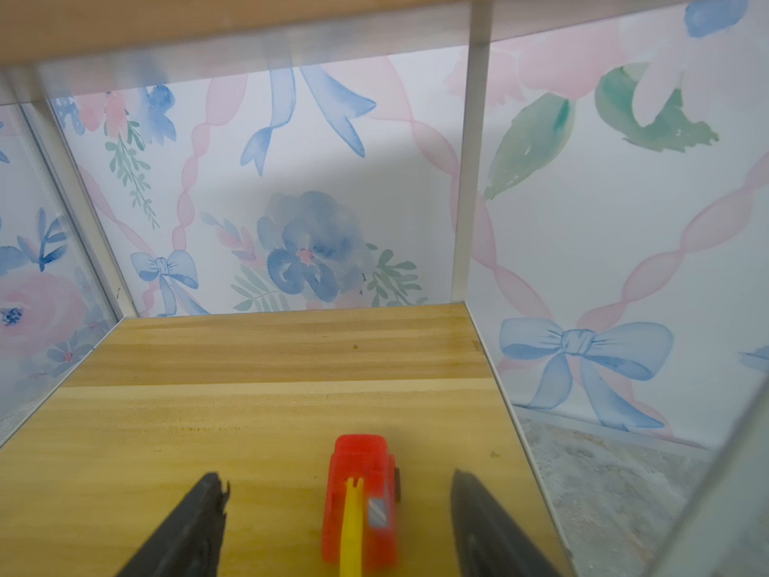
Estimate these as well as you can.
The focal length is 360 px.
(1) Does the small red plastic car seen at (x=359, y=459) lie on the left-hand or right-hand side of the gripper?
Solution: Right
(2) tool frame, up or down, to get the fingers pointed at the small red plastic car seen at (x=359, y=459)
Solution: Down
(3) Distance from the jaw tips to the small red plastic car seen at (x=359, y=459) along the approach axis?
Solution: Approximately 4.0 cm
